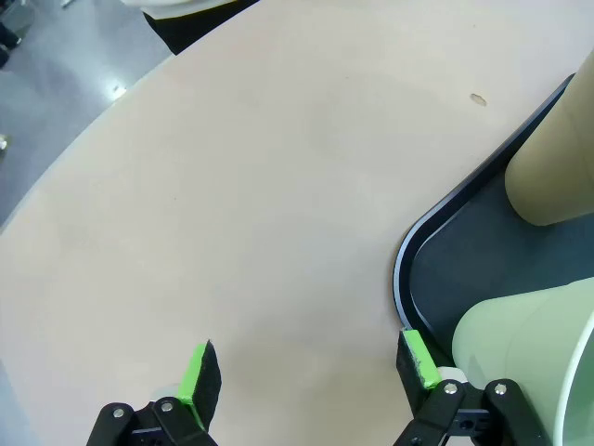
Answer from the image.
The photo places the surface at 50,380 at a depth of 26 centimetres.
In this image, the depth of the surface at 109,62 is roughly 149 centimetres.
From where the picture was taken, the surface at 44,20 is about 182 centimetres away.
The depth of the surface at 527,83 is 25 centimetres.
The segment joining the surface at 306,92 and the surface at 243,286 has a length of 17 centimetres.
